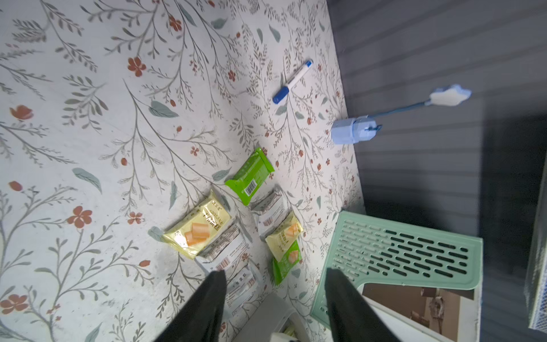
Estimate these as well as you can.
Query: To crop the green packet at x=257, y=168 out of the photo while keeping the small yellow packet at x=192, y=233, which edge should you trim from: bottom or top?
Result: top
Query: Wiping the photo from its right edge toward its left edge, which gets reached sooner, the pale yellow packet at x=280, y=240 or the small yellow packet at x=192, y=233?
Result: the pale yellow packet
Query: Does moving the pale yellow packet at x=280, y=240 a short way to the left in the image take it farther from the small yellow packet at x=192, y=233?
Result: no
